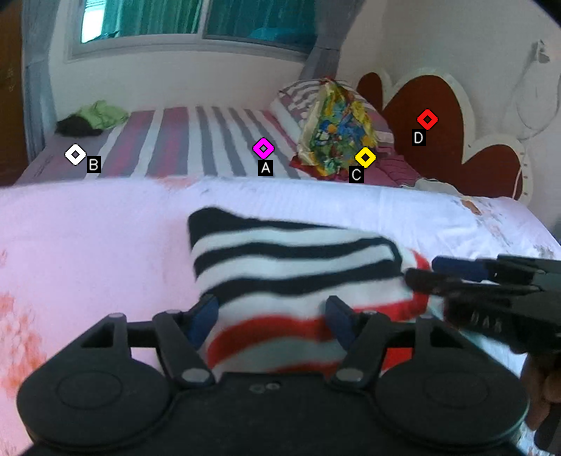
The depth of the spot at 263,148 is 117.0 centimetres.
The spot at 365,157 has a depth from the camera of 114.7 centimetres.
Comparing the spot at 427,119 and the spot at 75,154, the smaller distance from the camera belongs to the spot at 75,154.
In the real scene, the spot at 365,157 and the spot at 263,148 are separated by 48.1 centimetres, point to point.
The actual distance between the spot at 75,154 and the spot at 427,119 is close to 185.4 centimetres.
